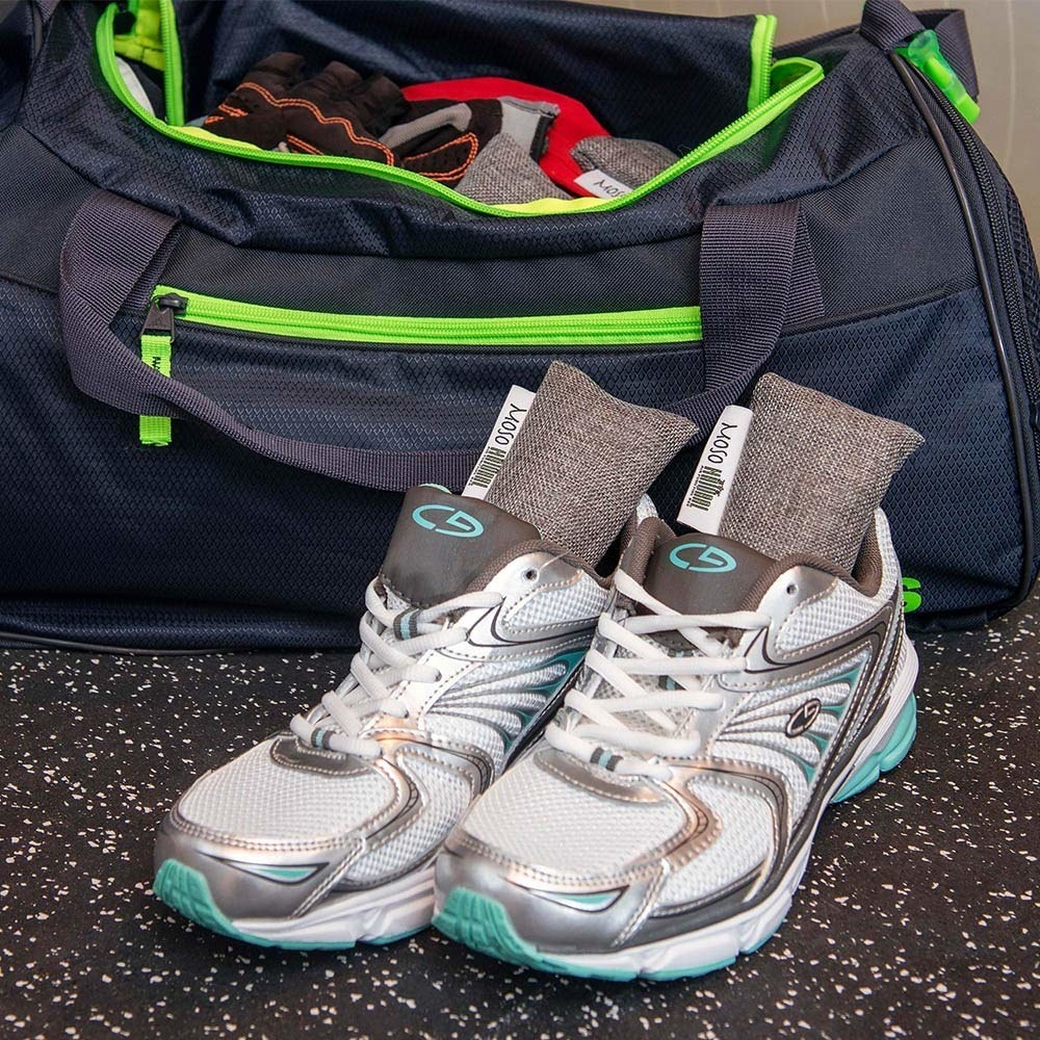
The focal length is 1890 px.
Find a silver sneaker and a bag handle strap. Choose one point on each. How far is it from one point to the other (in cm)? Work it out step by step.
Silver sneaker: at (689, 760), depth ≈ 78.6 cm
Bag handle strap: at (141, 389), depth ≈ 91.0 cm
Offset in the image plane ≈ 30.1 cm
Depth offset = 91.0 − 78.6 = 12.4 cm
Distance = √(offset in the image plane² + depth offset²) = √(30.1² + 12.4²) = 32.6 cm
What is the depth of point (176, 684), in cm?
97.7
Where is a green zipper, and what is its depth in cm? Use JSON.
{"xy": [436, 327], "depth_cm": 96.4}
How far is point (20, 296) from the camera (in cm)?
94.5
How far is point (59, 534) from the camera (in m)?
0.97
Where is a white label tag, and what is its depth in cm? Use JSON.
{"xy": [716, 472], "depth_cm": 91.5}
